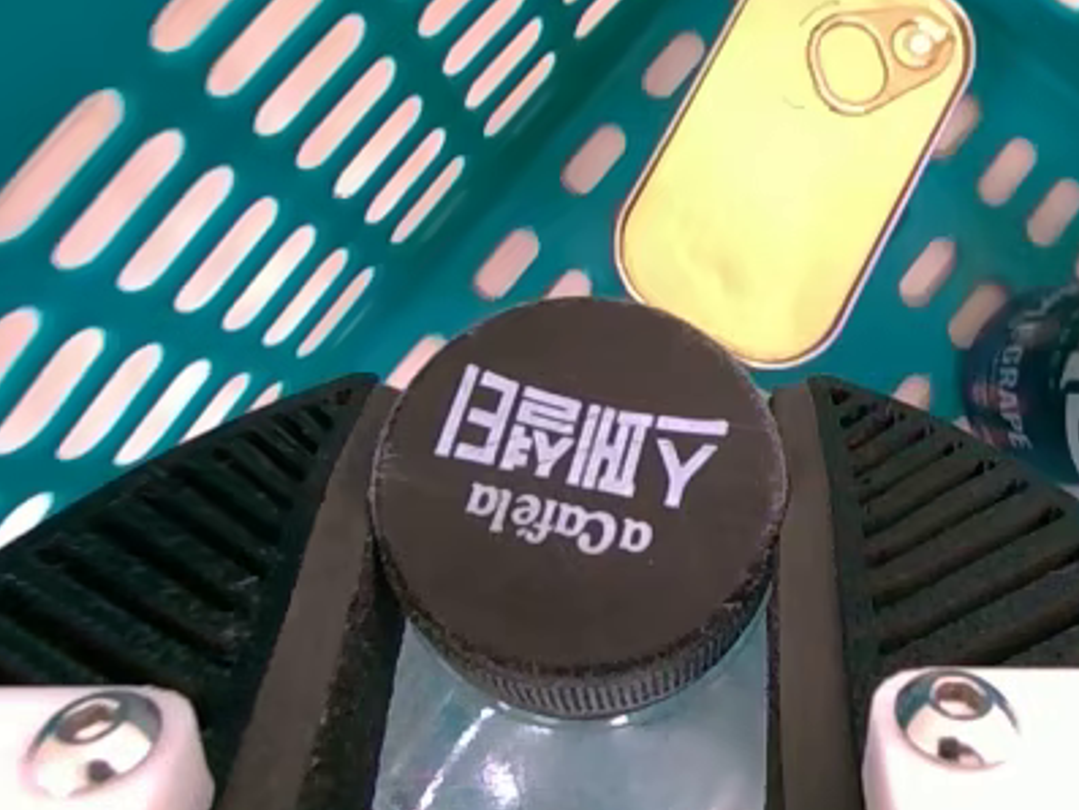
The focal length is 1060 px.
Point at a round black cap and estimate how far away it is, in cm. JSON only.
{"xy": [580, 479], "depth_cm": 10.2}
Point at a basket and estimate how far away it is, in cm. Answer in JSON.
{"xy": [262, 23], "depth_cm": 15.6}
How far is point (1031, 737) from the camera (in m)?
0.066
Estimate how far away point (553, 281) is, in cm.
28.7
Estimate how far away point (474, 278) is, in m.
0.285
